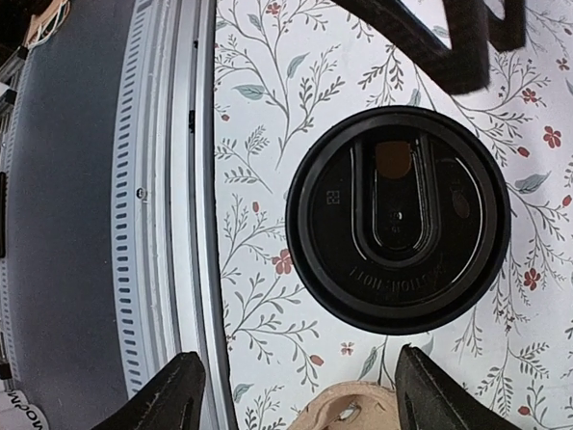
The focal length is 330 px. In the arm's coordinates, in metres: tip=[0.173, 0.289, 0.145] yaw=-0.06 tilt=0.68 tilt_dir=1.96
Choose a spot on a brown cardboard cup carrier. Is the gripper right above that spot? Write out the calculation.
Brown cardboard cup carrier: at (354, 407)
Spot straight below the gripper: (361, 302)
Error right in the picture ≈ -0.003 m
Error up in the picture ≈ -0.081 m
Picture right, in the arm's axes = (cos(yaw), sin(yaw)) = (cos(-0.06), sin(-0.06)) = (0.998, -0.060)
Picture up, in the arm's axes = (-sin(yaw), cos(yaw)) = (0.060, 0.998)
Move = error right · picture right + error up · picture up = -0.003 · (0.998, -0.060) + (-0.081) · (0.060, 0.998) = (-0.008, -0.081) m
Goal = tip + move = (0.173, 0.289) + (-0.008, -0.081) = (0.165, 0.208) m
Length of the move = √((-0.008)² + (-0.081)²) = 0.081 m
Lined up (within 0.02 m)? 0.081 ≥ 0.02, so no
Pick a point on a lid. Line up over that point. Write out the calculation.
Lid: at (398, 214)
Spot straight below the gripper: (361, 302)
Error right in the picture ≈ 0.031 m
Error up in the picture ≈ 0.049 m
Picture right, in the arm's axes = (cos(yaw), sin(yaw)) = (cos(-0.06), sin(-0.06)) = (0.998, -0.060)
Picture up, in the arm's axes = (-sin(yaw), cos(yaw)) = (0.060, 0.998)
Move = error right · picture right + error up · picture up = 0.031 · (0.998, -0.060) + 0.049 · (0.060, 0.998) = (0.034, 0.047) m
Goal = tip + move = (0.173, 0.289) + (0.034, 0.047) = (0.207, 0.336) m
Length of the move = √(0.034² + 0.047²) = 0.058 m
Lined up to begin with (within 0.02 m)? 0.058 ≥ 0.02, so no
